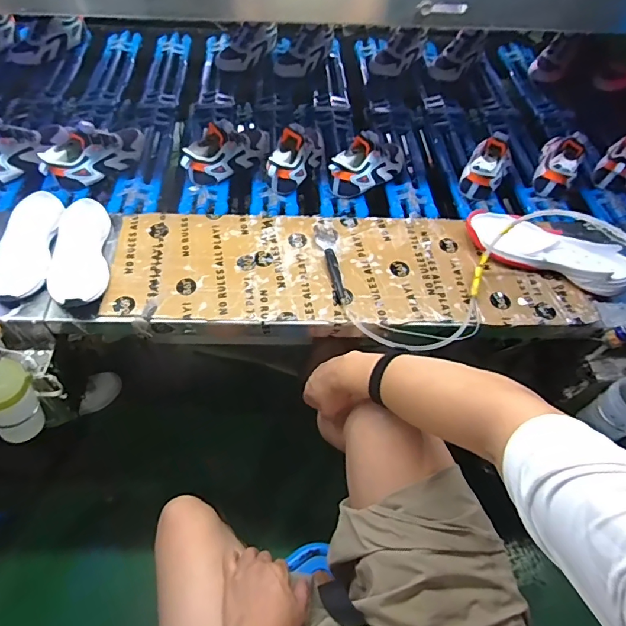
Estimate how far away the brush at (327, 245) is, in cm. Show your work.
Edge pixels: (320, 220), (347, 304)
Real size across the view ≈ 15.2 cm
Size in the image = sqrt((347 - 320)^2 + (304 - 220)^2) = 88 px
Focal length ≈ 440 px
Distance from the camera = focal length * real size / size in the image = 440 * 15.2 / 88 = 76.0 cm
